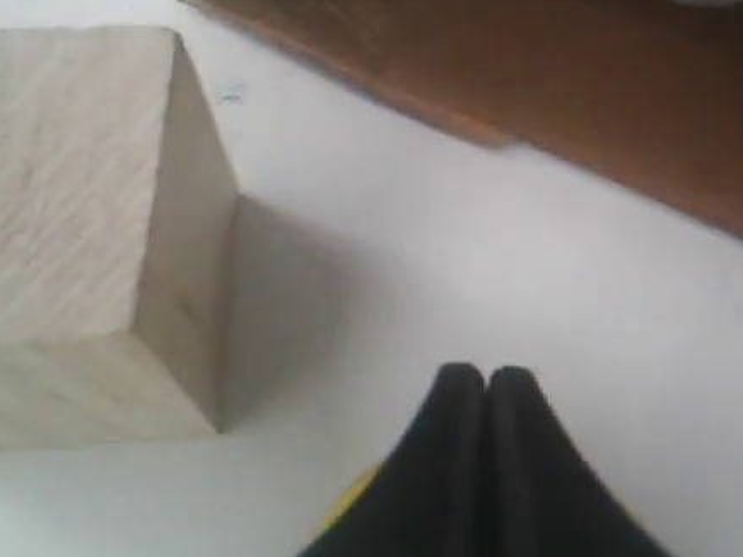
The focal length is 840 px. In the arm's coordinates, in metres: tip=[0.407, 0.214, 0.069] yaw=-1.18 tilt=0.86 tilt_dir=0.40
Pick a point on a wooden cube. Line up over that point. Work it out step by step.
Wooden cube: at (60, 226)
Spot straight below the gripper: (478, 510)
Offset right in the picture: about -0.069 m
Offset up in the picture: about 0.033 m
Picture right, in the arm's axes = (cos(yaw), sin(yaw)) = (cos(-1.18), sin(-1.18)) = (0.381, -0.925)
Picture up, in the arm's axes = (-sin(yaw), cos(yaw)) = (0.925, 0.381)
Move = offset right * picture right + offset up * picture up = -0.069 * (0.381, -0.925) + 0.033 * (0.925, 0.381) = (0.004, 0.076) m
Goal = tip + move = (0.407, 0.214) + (0.004, 0.076) = (0.411, 0.290) m
Length of the move = sqrt(0.004^2 + 0.076^2) = 0.076 m
Already lined up (within 0.02 m)? 0.076 >= 0.02, so no
